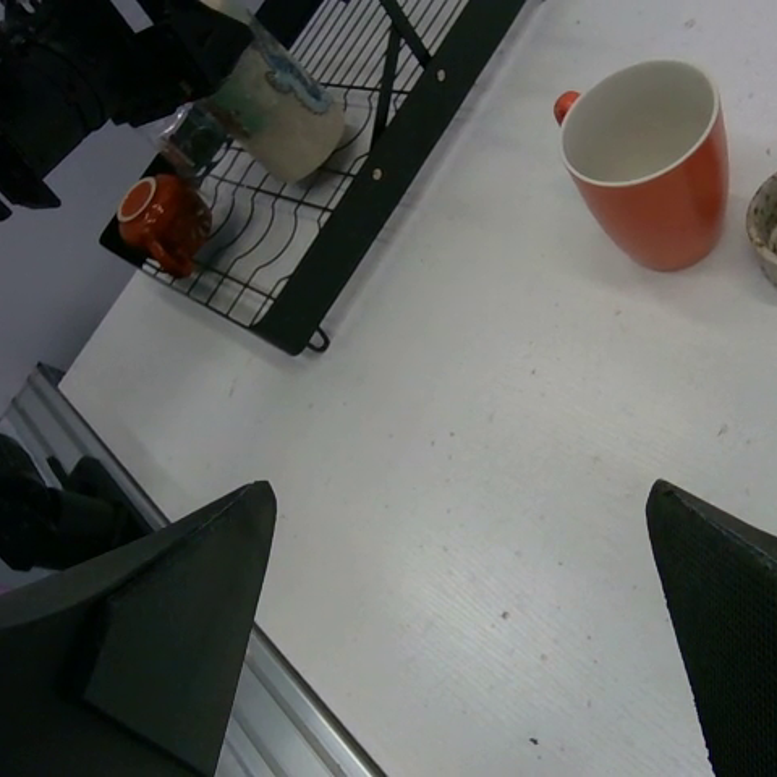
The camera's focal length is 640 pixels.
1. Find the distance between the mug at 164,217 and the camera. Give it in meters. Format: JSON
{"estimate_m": 0.577}
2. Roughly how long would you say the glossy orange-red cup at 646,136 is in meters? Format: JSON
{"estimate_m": 0.113}
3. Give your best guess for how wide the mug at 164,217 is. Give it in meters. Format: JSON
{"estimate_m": 0.082}
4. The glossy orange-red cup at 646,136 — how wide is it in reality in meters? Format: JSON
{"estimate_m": 0.078}
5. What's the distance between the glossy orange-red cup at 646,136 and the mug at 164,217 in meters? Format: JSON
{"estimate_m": 0.436}
